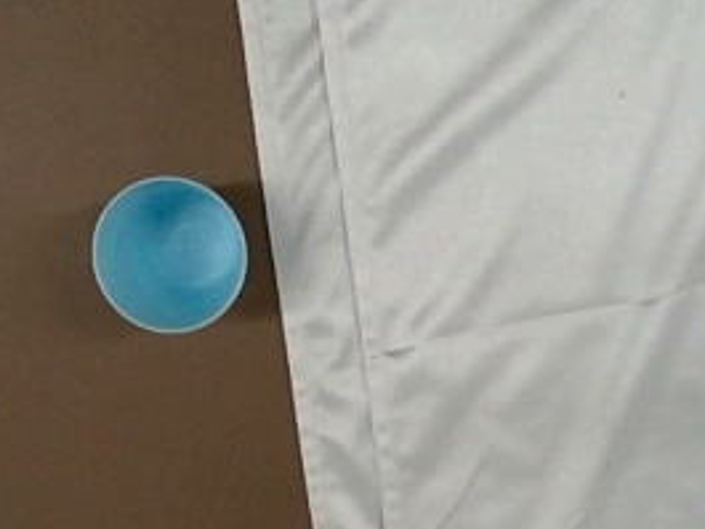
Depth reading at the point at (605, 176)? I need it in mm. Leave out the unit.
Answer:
588
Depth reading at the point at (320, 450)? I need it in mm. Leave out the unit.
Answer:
601
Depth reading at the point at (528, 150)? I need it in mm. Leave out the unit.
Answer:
586
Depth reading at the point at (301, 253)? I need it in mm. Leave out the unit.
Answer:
590
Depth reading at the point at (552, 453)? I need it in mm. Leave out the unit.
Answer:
602
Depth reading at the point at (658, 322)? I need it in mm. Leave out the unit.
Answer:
596
